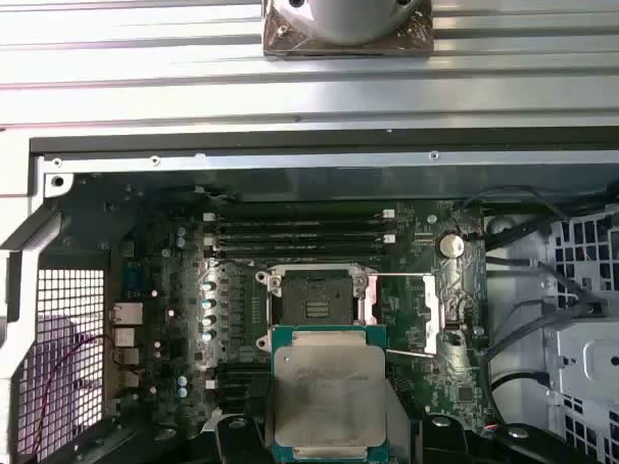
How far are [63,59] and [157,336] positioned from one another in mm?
278

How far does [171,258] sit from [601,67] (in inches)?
16.79

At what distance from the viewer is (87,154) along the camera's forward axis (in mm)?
201

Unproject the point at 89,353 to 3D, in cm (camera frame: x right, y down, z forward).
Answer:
(-15.7, 8.7, 28.5)

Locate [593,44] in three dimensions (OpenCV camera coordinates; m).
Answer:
(0.265, -0.175, 0.378)

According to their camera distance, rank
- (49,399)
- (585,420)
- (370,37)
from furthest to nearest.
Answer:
(370,37) → (585,420) → (49,399)

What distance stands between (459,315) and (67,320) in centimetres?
29.4

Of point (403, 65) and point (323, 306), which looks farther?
point (403, 65)

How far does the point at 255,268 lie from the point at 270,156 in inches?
6.31

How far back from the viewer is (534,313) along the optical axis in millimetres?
351

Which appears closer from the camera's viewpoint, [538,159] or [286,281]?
[538,159]

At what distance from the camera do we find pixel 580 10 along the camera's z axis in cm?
38.0

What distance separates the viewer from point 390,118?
1.244 ft

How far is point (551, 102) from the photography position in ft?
1.23

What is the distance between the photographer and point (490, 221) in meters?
0.36

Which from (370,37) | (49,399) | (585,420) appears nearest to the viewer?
(49,399)

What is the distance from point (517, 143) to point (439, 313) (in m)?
0.14

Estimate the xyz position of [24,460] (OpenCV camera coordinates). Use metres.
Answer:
(-0.148, 0.118, 0.205)

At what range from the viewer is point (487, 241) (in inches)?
13.90

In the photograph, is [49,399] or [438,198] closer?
[49,399]

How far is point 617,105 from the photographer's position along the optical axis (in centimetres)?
37.0

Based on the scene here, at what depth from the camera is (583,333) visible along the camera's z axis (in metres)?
0.26

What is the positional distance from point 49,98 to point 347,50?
285 millimetres
